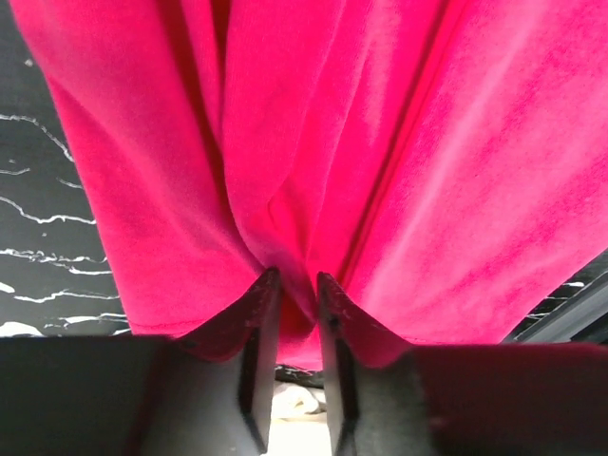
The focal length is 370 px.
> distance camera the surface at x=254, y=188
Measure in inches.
4.6 inches
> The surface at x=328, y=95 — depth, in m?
0.101 meters
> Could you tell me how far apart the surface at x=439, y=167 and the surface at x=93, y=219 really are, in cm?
12.9 centimeters
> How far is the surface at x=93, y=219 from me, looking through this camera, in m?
0.143 meters
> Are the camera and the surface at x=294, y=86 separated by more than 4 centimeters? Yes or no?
yes
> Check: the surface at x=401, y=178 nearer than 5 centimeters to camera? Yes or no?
no
